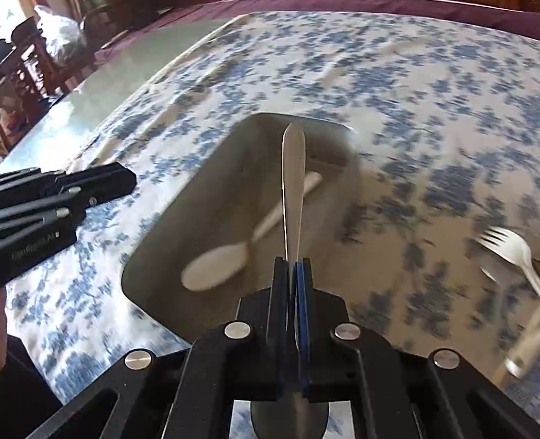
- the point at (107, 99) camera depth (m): 0.582
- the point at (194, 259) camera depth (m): 0.279
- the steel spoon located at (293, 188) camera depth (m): 0.135
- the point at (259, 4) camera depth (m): 1.121
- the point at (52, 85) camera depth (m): 1.239
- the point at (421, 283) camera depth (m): 0.214
